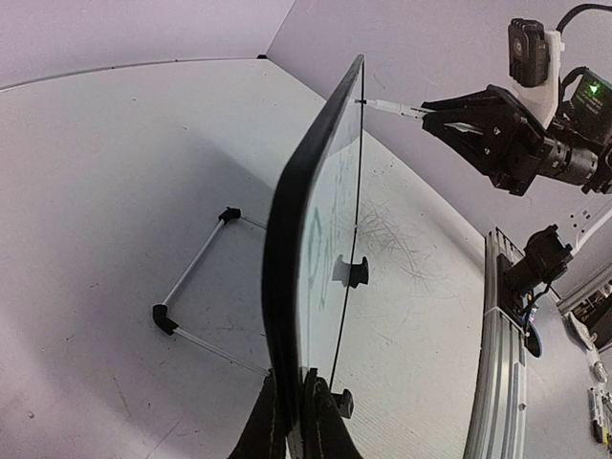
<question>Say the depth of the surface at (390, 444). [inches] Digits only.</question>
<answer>9.6</answer>
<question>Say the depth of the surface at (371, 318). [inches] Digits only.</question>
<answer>13.6</answer>
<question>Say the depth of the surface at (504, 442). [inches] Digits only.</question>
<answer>11.1</answer>
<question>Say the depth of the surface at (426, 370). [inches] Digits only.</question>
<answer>12.9</answer>
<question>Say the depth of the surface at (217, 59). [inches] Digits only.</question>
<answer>25.0</answer>
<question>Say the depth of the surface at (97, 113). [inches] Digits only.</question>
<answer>13.6</answer>
